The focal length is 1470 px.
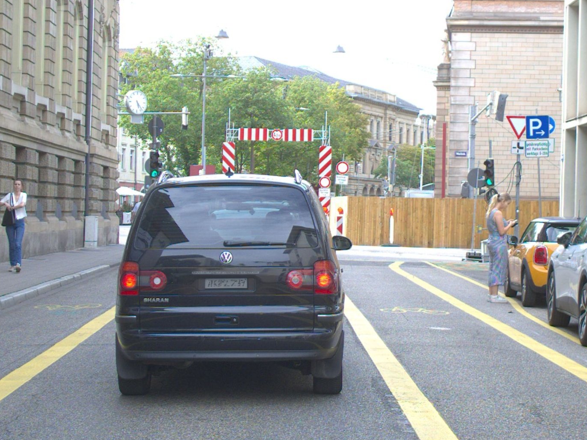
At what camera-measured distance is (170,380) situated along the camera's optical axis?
458 inches

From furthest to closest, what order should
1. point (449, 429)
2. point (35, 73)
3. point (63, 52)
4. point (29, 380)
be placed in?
1. point (63, 52)
2. point (35, 73)
3. point (29, 380)
4. point (449, 429)

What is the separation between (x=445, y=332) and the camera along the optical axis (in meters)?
17.7

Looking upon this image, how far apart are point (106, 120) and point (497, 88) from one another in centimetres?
2260

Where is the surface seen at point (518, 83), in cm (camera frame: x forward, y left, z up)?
(6370, -972, 588)

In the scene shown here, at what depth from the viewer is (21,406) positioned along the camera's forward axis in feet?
36.0

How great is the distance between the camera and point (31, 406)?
434 inches

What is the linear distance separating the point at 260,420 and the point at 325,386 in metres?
1.13

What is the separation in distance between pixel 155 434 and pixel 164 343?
104cm

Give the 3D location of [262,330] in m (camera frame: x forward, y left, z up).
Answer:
(10.55, 0.22, -0.79)

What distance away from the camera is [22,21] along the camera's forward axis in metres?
33.4

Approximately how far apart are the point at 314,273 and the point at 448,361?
13.8 feet

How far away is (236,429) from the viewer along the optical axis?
9.83 m

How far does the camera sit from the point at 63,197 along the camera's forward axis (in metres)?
39.4

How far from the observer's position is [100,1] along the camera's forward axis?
46.2 meters

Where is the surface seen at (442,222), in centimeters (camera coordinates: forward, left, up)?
(5897, -597, -12)

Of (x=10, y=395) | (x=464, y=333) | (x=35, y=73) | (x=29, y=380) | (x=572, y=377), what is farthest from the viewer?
(x=35, y=73)

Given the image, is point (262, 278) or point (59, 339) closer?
point (262, 278)

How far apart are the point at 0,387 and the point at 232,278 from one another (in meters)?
2.71

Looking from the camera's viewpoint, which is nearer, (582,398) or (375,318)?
(582,398)

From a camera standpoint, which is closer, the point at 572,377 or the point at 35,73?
the point at 572,377

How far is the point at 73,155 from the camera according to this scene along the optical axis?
42.3 metres

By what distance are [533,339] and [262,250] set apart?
24.4 ft
